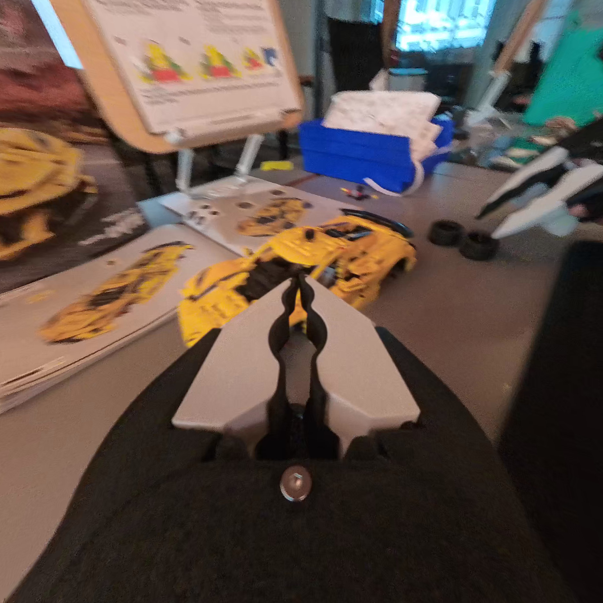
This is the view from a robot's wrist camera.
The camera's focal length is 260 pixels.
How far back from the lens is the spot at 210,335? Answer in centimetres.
About 9.2 cm
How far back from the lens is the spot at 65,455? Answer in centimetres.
About 18.3 cm
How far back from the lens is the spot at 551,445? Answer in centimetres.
About 16.1 cm
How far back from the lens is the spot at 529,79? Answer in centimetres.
About 303.2 cm
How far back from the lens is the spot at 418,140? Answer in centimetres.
About 55.8 cm
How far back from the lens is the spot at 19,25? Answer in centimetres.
About 26.9 cm
